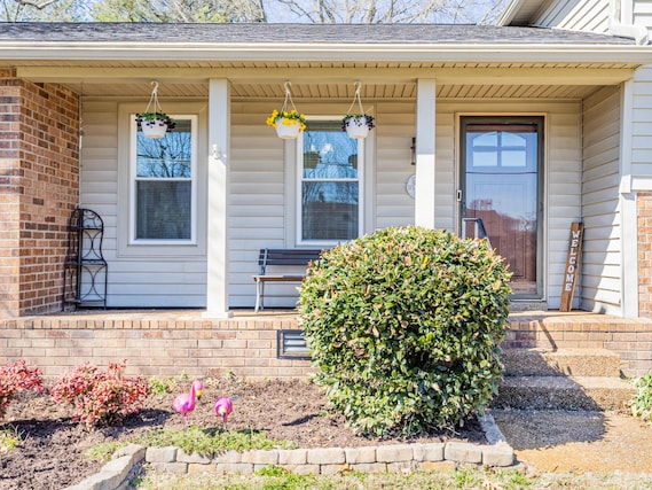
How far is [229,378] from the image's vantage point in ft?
15.5

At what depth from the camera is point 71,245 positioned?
5.93 metres

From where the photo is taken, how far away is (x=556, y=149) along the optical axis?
603 centimetres

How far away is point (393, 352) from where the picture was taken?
337cm

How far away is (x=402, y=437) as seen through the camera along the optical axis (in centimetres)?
339

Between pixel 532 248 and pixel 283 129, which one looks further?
pixel 532 248

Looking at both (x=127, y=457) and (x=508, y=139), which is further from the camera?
(x=508, y=139)

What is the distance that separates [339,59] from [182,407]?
3.04m

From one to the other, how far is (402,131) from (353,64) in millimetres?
1434

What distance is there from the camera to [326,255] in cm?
378

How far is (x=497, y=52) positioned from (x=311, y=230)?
265 centimetres

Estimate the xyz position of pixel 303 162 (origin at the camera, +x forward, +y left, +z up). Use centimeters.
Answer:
(612, 25, 92)

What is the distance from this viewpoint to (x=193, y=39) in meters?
4.92

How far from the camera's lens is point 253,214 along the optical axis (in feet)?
20.0

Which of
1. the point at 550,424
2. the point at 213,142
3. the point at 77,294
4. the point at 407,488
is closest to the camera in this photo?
the point at 407,488

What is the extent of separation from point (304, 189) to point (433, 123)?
1773mm

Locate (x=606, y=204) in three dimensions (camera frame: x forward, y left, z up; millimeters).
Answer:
(5331, -2723, 389)

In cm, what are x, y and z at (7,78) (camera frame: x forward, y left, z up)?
(497, 287, 150)

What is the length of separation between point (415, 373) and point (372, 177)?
3069 millimetres

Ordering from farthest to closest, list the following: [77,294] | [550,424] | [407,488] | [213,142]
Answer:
[77,294], [213,142], [550,424], [407,488]

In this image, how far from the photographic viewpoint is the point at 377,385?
3.47m

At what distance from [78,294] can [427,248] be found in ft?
13.7

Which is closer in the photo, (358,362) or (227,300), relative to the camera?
(358,362)
